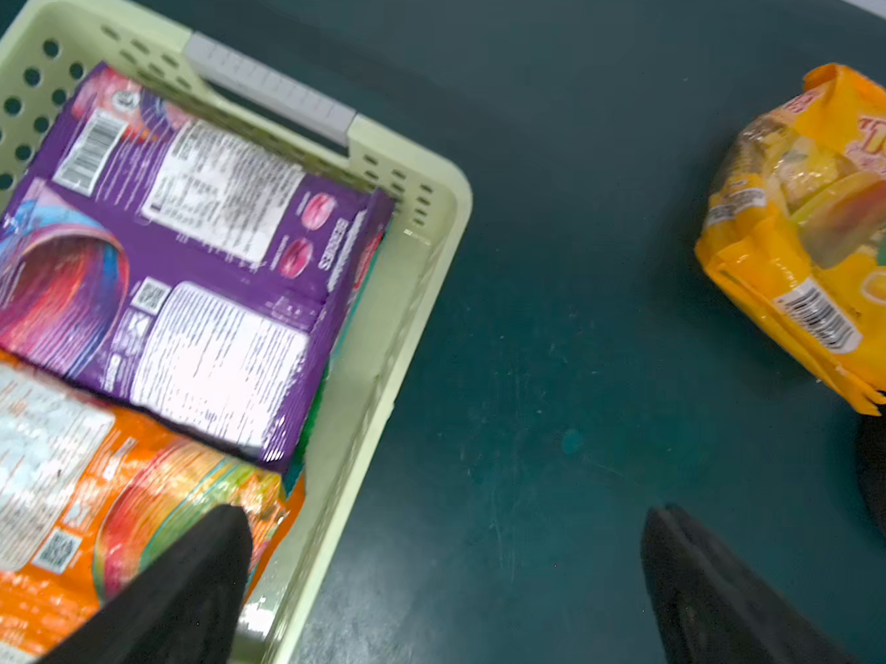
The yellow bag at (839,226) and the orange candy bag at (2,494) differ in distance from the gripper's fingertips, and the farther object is the yellow bag.
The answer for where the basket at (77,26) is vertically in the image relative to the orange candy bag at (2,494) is up.
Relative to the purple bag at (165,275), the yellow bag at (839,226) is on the right in the image.
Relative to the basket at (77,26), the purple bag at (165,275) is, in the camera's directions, 43 mm right, 109 mm down and 2 mm back.
